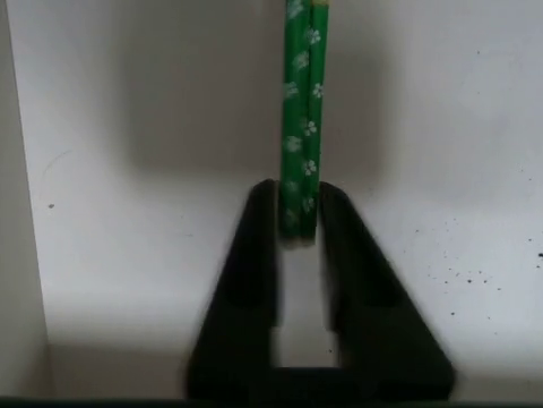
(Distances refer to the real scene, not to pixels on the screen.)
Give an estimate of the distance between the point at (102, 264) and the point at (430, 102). Approx. 0.148 m.
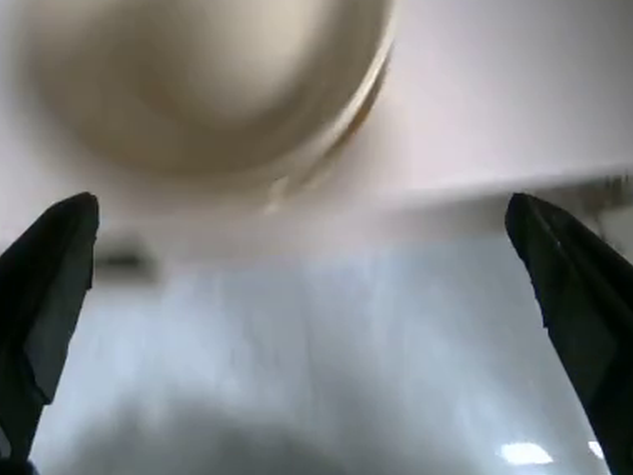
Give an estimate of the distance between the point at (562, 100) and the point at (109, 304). Approx. 0.591 m.
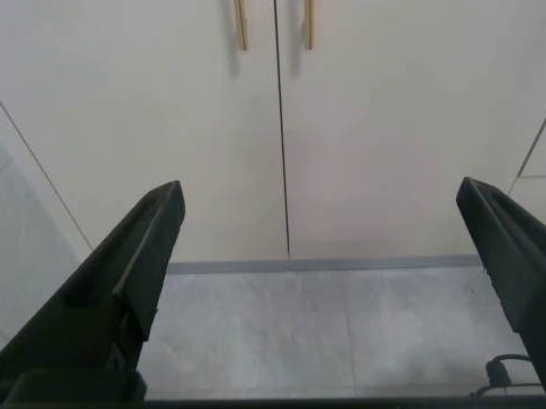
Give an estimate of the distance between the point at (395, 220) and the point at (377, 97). Approx. 0.260 m.
